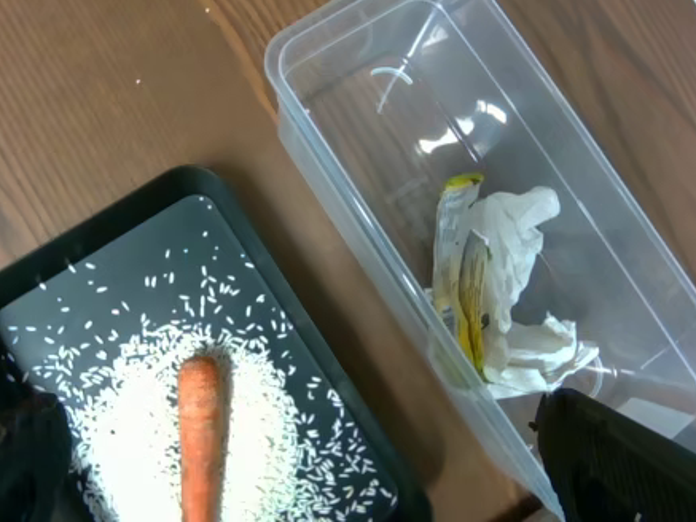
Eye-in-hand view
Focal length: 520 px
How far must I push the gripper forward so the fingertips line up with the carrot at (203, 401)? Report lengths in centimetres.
16.7
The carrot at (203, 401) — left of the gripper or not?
Yes
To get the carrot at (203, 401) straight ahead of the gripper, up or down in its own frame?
down
